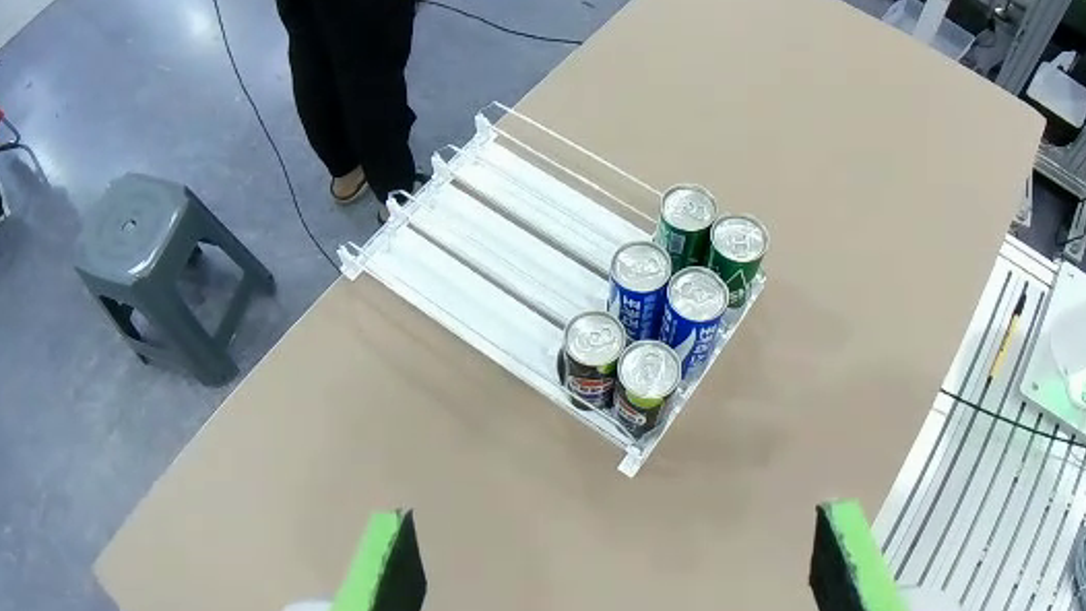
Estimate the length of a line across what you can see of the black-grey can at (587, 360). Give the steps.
True span ≈ 4.4 cm
Edges: (564, 360), (618, 360)
Apparent span = 618 − 564 = 54 px
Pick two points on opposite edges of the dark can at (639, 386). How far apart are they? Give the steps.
True span ≈ 4.3 cm
Edges: (619, 376), (667, 400)
Apparent span = √((667 − 619)² + (400 − 376)²) = 54 px
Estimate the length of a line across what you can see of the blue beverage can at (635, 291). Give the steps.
True span ≈ 4.5 cm
Edges: (611, 290), (664, 293)
Apparent span = √((664 − 611)² + (293 − 290)²) = 53 px
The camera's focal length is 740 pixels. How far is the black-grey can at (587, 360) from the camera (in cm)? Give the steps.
Depth = focal length × true span / apparent span = 740 × 4.4 / 54 = 60.3 cm
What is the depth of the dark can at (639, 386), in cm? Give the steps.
Depth = focal length × true span / apparent span = 740 × 4.3 / 54 = 58.9 cm
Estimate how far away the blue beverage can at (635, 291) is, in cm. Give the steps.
Depth = focal length × true span / apparent span = 740 × 4.5 / 53 = 62.8 cm
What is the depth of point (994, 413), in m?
0.86
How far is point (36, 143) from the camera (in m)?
1.95
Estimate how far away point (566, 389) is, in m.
0.67
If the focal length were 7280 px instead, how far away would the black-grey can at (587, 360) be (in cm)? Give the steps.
Depth = focal length × true span / apparent span = 7280 × 4.4 / 54 = 593.2 cm
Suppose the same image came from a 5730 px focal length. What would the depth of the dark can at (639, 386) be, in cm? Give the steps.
Depth = focal length × true span / apparent span = 5730 × 4.3 / 54 = 456.3 cm
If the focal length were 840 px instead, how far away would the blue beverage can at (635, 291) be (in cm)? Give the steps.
Depth = focal length × true span / apparent span = 840 × 4.5 / 53 = 71.3 cm
